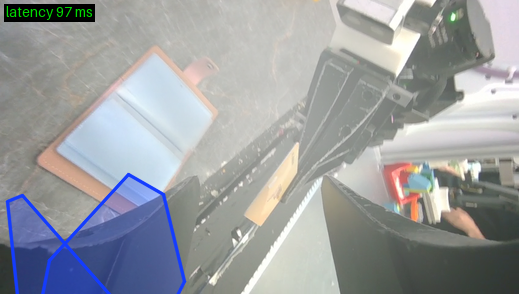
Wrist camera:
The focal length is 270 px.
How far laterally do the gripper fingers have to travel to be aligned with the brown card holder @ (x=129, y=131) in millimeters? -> It's 123mm to the left.
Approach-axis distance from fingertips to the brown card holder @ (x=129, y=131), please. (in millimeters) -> 89mm or so.
